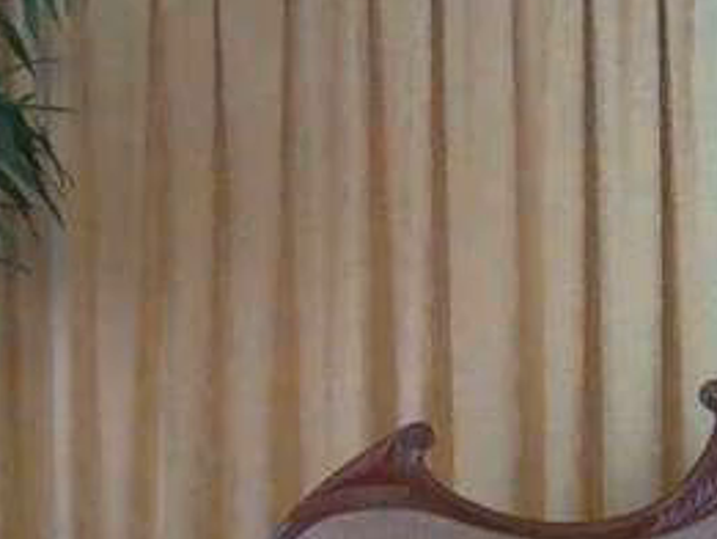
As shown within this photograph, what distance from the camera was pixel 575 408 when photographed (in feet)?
8.426

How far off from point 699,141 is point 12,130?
4.984 ft

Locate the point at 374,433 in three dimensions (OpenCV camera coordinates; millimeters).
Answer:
(36, 385, 2542)

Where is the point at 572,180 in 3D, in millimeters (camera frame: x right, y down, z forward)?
(485, -201, 2604)

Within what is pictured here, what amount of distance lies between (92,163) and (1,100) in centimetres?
63.0

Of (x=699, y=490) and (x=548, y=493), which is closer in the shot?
(x=699, y=490)

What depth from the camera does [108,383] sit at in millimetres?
2600

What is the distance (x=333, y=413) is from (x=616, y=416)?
647mm

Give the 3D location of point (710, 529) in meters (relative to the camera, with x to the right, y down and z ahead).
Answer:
(0.626, 0.469, 2.000)

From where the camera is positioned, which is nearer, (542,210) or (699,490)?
(699,490)

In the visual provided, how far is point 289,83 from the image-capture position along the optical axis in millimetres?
2647

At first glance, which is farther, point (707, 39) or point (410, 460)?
point (707, 39)

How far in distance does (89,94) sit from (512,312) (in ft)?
3.771

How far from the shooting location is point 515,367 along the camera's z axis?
258.1cm

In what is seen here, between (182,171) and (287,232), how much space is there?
29.6 cm

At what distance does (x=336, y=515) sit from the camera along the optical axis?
6.619 feet

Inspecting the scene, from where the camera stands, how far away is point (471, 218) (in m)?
2.606

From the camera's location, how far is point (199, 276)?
2.616 m

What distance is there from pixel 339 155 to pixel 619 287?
0.714 metres

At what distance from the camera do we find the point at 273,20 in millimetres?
2658

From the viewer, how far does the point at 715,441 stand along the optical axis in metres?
2.060
